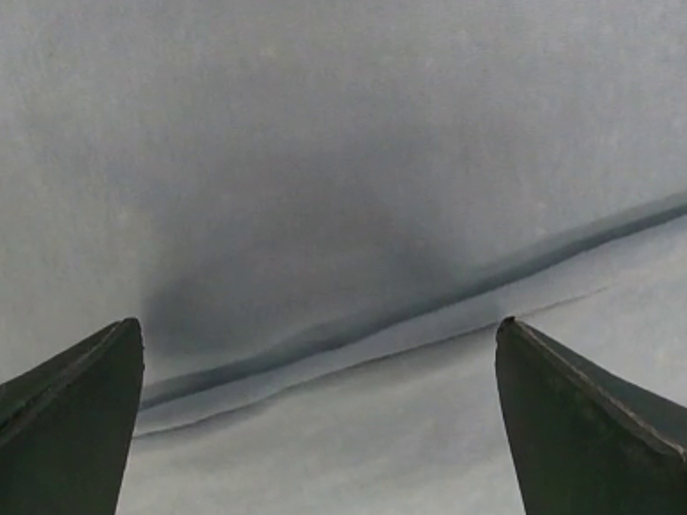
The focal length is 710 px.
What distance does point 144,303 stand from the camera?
0.510 feet

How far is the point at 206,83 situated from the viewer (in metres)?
0.14

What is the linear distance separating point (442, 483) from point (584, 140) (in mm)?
97

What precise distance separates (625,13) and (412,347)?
0.09 m

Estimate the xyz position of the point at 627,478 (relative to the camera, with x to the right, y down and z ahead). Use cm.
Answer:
(3.4, 2.7, 8.6)

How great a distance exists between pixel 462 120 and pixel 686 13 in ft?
0.17

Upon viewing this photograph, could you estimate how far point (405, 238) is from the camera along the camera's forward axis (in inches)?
6.25

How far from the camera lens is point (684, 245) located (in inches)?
6.71

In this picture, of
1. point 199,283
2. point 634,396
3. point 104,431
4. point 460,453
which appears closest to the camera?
point 634,396

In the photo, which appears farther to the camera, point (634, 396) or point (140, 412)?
point (140, 412)

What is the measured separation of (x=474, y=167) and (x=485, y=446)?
78 mm

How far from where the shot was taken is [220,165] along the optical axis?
0.476ft

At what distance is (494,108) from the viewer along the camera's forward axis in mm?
149

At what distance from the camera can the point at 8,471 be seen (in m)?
0.08

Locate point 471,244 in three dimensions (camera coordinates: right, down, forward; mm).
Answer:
(29, -3, 162)

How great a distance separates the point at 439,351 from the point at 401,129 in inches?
2.23

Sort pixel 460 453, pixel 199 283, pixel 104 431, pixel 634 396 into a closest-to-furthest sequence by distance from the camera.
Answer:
pixel 634 396 → pixel 104 431 → pixel 199 283 → pixel 460 453

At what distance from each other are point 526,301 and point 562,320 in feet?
0.04

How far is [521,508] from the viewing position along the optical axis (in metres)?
0.20

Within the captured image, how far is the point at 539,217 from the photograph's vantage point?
162 mm

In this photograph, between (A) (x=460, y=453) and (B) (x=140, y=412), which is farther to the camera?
(A) (x=460, y=453)

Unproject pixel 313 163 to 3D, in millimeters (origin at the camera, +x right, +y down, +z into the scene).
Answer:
(-6, -20, 148)

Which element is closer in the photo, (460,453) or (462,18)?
(462,18)
